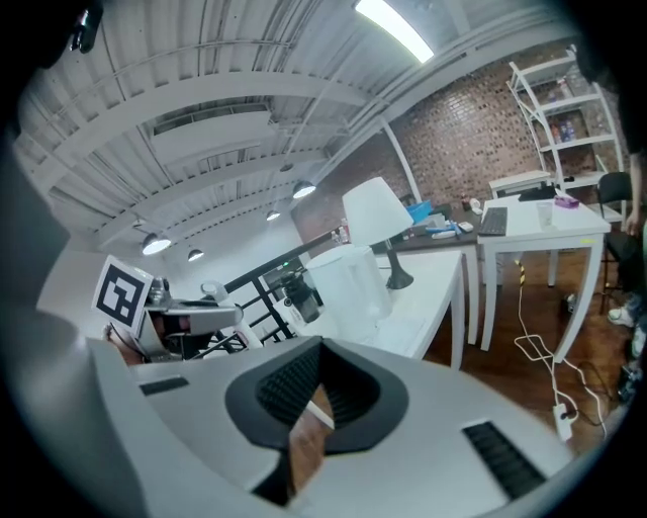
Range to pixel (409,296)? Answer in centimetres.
Around 42.1 centimetres
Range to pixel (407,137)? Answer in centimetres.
Around 217.7 centimetres
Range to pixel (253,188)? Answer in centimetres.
Around 395.0 centimetres
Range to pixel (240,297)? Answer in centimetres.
Around 417.3 centimetres
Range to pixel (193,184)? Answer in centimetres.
Around 215.0 centimetres
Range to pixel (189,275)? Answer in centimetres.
Around 382.0 centimetres
